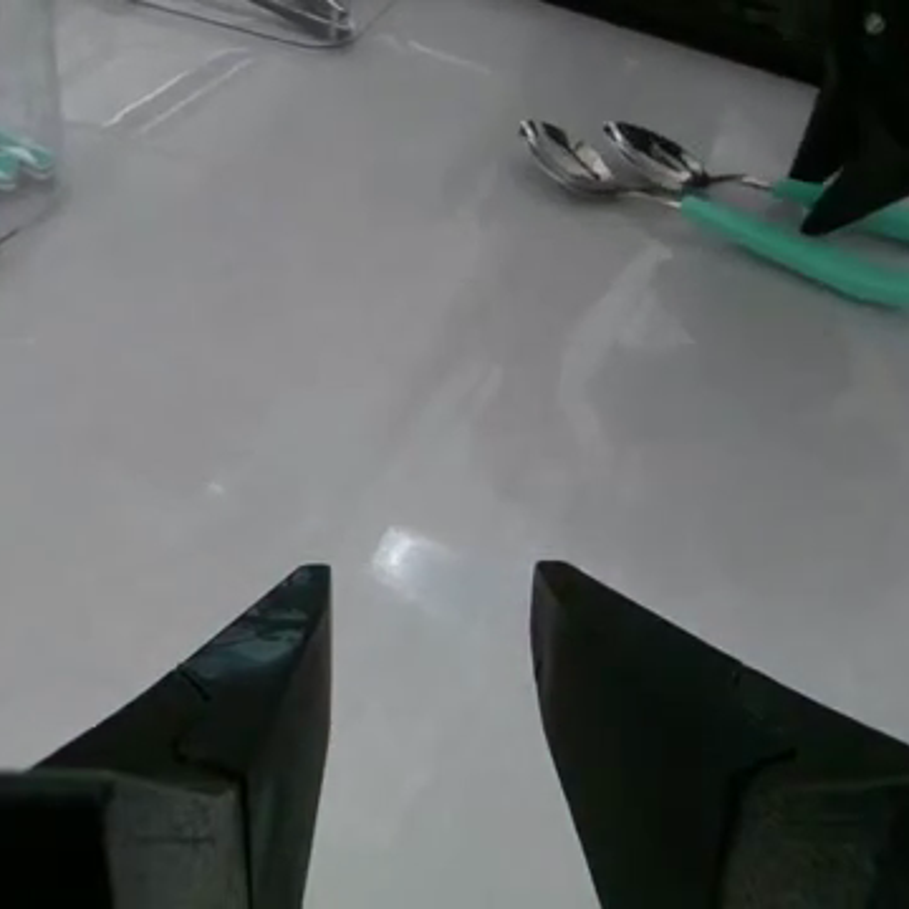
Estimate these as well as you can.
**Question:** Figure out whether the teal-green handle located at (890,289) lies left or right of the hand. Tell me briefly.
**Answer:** Right, that's it.

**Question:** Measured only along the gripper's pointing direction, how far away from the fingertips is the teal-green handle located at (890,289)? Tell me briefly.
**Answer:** 10.2 in in the pointing direction.

